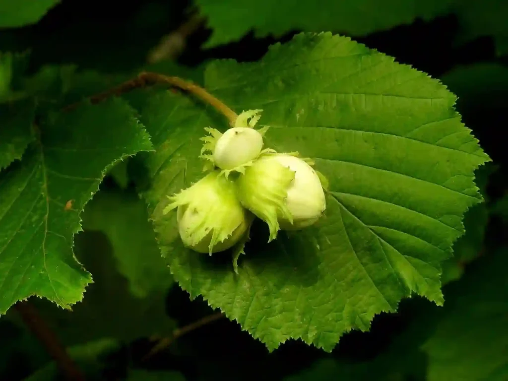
Work out how far the brown twig seen at <167, 81> is from the camera's viewpoint. Measure in cm. No need to be exact. Reply in plain English.
From the lens, the brown twig seen at <167, 81> is about 23 cm away.
How much distance lies between the pale green nut seen at <282, 192> and the brown twig seen at <167, 81>, point to point? Measure in cm. No need to be exact. Reply in plain English.
The distance of the pale green nut seen at <282, 192> from the brown twig seen at <167, 81> is about 6 cm.
Of the spot at <122, 215> and the pale green nut seen at <282, 192>, which lies nearer to the camera? Reply in plain English.
Comparing how far the spot at <122, 215> and the pale green nut seen at <282, 192> are from the camera, the nearer is the pale green nut seen at <282, 192>.
How far into the scene is the spot at <243, 186>, counting from the camera? Measure in cm. No need to be exact. Reply in plain English.
The range from the camera to the spot at <243, 186> is 19 cm.
